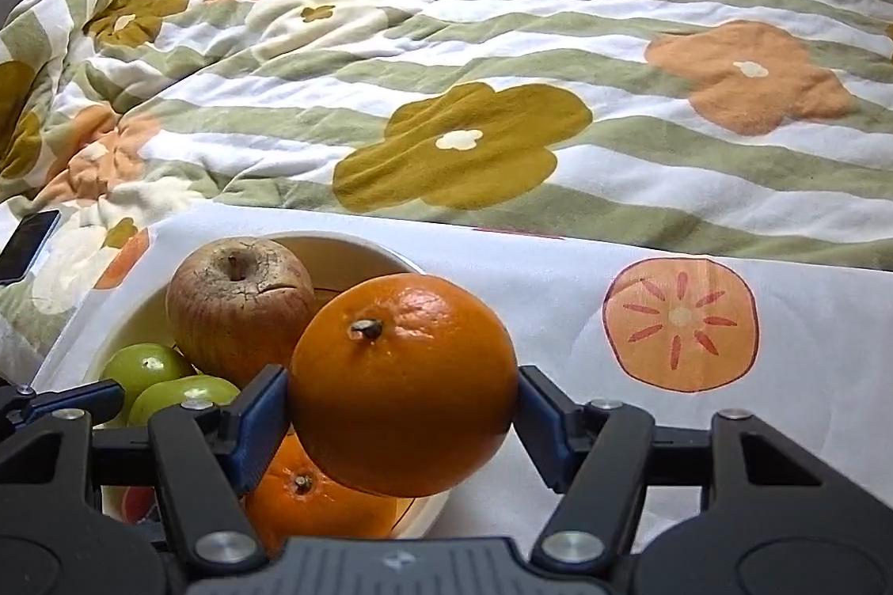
Query: narrower than 29 mm, the orange at (404, 373)? Write 1 for yes and 0 for no.
Result: 0
Query: I need to know which is nearer the camera, the orange at (404, 373) or the black phone.
Result: Should be the orange.
Query: I'm wondering how far the flowered quilt at (672, 91) is from the black phone at (34, 230). Answer in mm.
Result: 908 mm or so.
